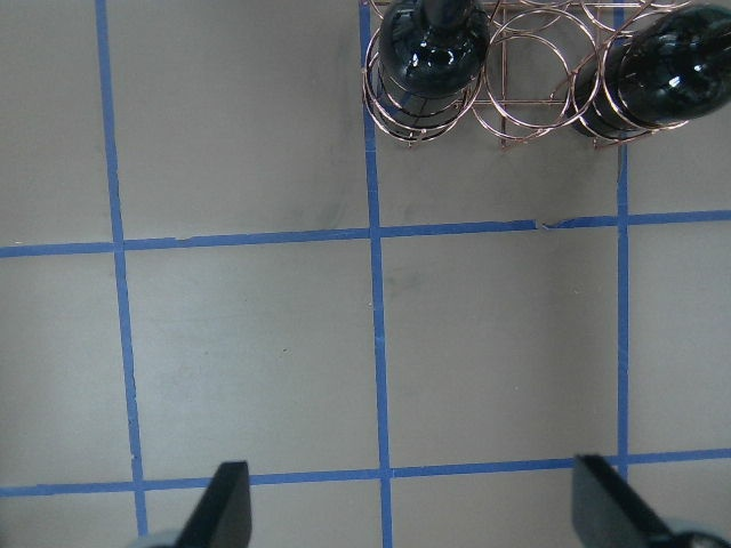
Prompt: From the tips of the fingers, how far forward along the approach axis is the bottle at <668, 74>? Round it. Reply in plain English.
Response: The fingertips would come level with the bottle at <668, 74> after a forward move of 19 centimeters.

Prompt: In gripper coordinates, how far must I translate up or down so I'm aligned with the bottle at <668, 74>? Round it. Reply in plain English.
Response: In the gripper's own frame, the vertical correction needed to align with the bottle at <668, 74> is 17 centimeters up.

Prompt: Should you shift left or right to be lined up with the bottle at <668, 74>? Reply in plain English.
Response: From the hand's current position, the bottle at <668, 74> is to the right.

